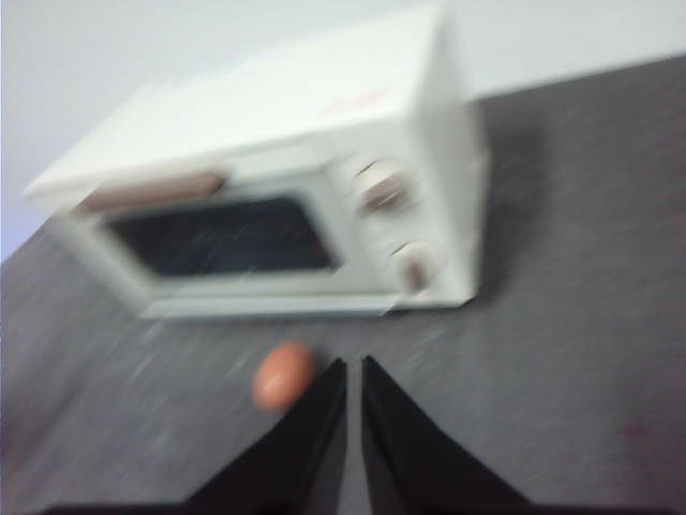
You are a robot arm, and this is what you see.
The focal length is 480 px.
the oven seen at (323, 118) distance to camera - 313mm
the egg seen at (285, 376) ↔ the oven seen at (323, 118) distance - 204mm
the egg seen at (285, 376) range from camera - 389mm
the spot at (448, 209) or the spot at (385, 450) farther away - the spot at (448, 209)
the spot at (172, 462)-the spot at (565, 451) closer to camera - the spot at (565, 451)
